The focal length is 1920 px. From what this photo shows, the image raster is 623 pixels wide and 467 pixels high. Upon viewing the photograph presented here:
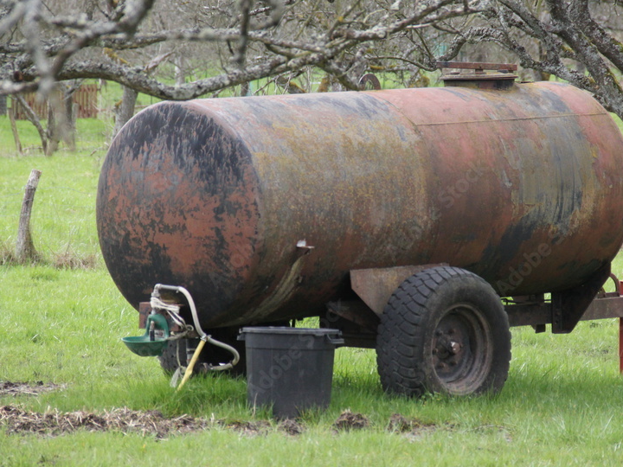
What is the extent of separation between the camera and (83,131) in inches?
2707

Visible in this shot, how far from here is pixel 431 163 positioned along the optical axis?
13162 mm

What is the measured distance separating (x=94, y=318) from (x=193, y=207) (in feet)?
24.7

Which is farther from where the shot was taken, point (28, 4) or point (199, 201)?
point (199, 201)

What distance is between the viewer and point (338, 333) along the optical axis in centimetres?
1196

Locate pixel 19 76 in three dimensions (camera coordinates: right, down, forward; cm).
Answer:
(-123, -66, 812)

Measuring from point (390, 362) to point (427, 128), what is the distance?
1819 millimetres

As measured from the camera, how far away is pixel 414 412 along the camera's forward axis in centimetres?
1213

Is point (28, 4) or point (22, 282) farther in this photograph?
point (22, 282)

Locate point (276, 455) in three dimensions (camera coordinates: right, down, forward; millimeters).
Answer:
(-188, 1194, 10307)

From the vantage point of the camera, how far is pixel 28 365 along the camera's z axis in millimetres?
15893

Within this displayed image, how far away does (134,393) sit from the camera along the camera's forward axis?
13.0 metres

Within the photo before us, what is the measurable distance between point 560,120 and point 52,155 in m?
38.7

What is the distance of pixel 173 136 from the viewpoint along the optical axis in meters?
12.2

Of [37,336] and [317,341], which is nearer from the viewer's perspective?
[317,341]

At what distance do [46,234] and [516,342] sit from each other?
33.4ft

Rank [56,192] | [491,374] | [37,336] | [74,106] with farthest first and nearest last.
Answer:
[74,106], [56,192], [37,336], [491,374]

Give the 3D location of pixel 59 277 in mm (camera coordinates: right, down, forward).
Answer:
(-3028, 525, 23045)

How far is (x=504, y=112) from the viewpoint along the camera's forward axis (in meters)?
14.3

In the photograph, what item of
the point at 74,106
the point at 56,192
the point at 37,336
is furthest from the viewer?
the point at 74,106

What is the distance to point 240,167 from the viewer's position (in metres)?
11.7

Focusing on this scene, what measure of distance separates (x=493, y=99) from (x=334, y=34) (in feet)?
20.4

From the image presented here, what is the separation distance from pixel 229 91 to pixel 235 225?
4052cm
